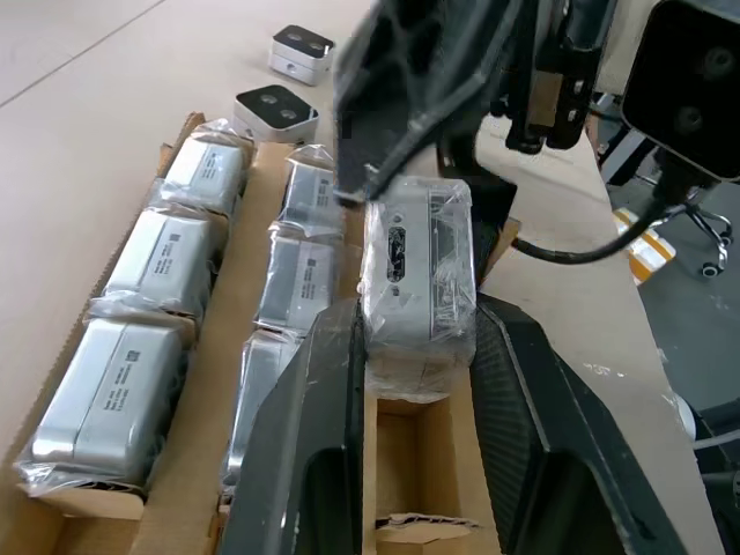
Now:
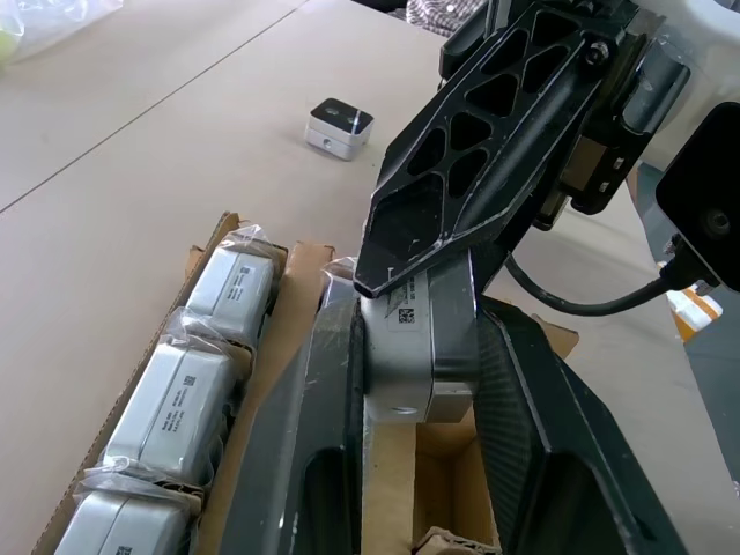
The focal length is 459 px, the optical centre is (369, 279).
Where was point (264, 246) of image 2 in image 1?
[232, 137]
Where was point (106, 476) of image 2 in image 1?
[107, 302]
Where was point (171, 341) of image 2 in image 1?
[154, 210]
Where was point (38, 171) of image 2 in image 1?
[6, 86]
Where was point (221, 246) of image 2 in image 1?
[191, 137]
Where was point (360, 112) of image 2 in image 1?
[322, 39]
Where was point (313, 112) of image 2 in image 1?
[276, 37]
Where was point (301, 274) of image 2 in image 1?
[267, 167]
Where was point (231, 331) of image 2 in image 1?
[209, 202]
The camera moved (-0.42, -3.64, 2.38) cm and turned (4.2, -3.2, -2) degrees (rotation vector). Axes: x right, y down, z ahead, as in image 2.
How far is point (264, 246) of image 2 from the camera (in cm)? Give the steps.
In image 1: (232, 137)
Lens distortion: small
Without the rotation = (232, 137) rotated by (-4.2, 3.2, 2) degrees = (266, 171)
Parallax in y = 171 - 246 = -75 px
Pixels from centre = 171 - 279 = -108 px
Depth = (focal length * move down - pixels from centre * move ahead) / parallax = (459 * (-3.64) - (-108) * 2.38) / (-75) = (-1670.76 - (-257.04)) / (-75) = -1413.72 / (-75) = 18.8 cm
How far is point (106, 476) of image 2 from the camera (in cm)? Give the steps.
In image 1: (107, 302)
Lens distortion: small
Without the rotation = (107, 302) rotated by (-4.2, 3.2, 2) degrees = (137, 326)
Parallax in y = 326 - 476 = -150 px
Pixels from centre = 326 - 279 = 47 px
Depth = (focal length * move down - pixels from centre * move ahead) / parallax = (459 * (-3.64) - 47 * 2.38) / (-150) = (-1670.76 - 111.86) / (-150) = -1782.62 / (-150) = 11.9 cm
